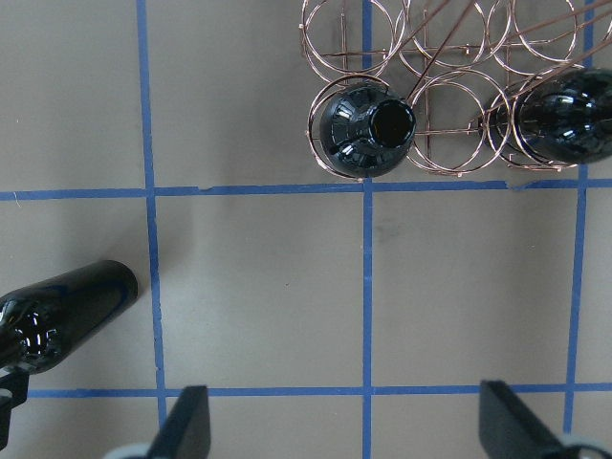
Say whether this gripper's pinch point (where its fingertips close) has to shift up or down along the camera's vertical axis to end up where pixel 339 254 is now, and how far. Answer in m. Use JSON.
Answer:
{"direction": "up", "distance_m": 0.029}

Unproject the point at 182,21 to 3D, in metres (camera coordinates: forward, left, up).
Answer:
(0.476, 0.135, 0.223)

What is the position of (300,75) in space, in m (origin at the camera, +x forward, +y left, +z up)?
(0.480, 0.008, 0.167)

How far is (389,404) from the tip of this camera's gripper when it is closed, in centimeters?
40.2

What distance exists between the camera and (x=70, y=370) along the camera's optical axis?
52.6cm

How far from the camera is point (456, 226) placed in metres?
0.498

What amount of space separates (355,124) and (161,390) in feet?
1.334

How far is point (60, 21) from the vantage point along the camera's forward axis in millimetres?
478

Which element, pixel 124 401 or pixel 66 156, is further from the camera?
pixel 124 401

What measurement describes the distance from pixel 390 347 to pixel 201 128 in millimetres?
328

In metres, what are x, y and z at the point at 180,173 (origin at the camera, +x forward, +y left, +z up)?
(0.496, 0.142, 0.062)

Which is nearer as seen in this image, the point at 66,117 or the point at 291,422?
the point at 66,117

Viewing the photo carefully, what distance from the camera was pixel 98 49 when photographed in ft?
1.577

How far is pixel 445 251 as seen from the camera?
0.501 metres

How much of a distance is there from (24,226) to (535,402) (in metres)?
0.627

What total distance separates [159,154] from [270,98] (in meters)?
0.138

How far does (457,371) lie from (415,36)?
379 millimetres

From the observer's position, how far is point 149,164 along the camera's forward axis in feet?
1.625

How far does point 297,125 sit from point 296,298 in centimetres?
19.5

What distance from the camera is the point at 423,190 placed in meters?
0.494

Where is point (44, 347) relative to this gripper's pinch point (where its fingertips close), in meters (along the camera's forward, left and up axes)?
(0.189, 0.219, -0.035)

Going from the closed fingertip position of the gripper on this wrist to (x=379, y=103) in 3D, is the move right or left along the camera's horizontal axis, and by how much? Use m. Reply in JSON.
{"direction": "right", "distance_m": 0.026}

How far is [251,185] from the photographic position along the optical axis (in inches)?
19.53

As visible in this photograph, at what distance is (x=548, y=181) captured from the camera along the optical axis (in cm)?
49.1
